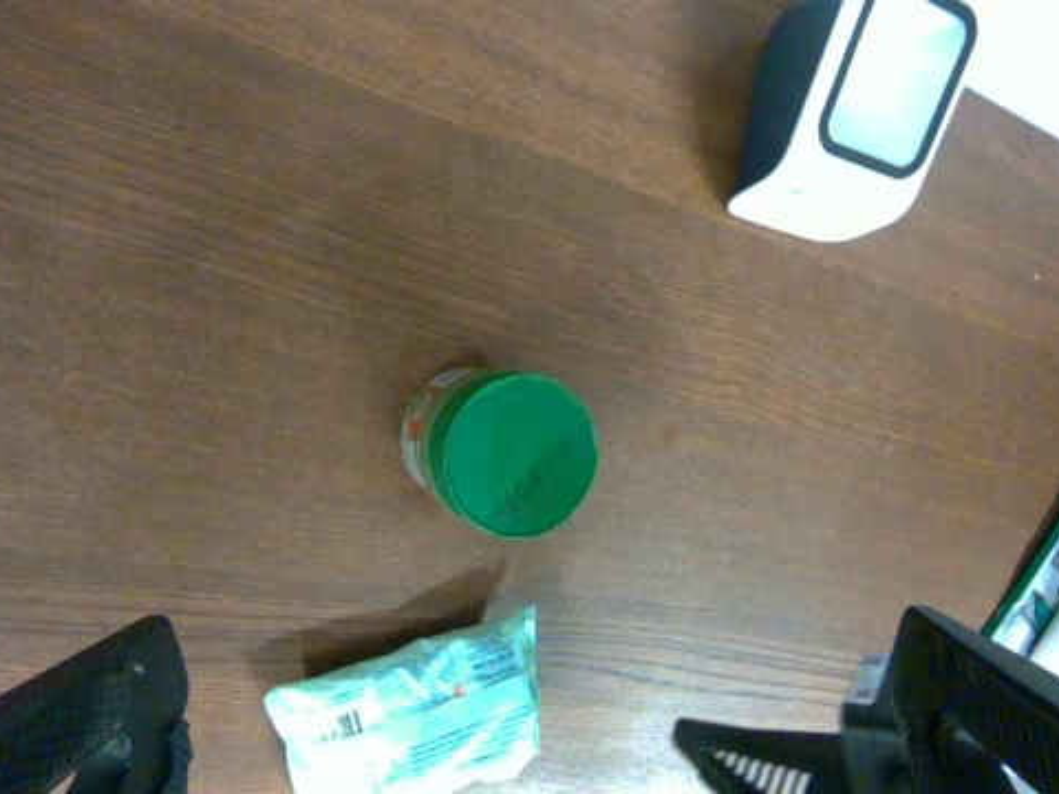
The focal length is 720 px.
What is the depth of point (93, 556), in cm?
29.9
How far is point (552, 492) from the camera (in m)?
0.288
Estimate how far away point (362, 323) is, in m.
0.335
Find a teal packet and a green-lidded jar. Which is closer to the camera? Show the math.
Teal packet: pixel (415, 724), depth ≈ 32.6 cm
Green-lidded jar: pixel (499, 437), depth ≈ 27.7 cm
Depths: 27.7 < 32.6
Answer: green-lidded jar
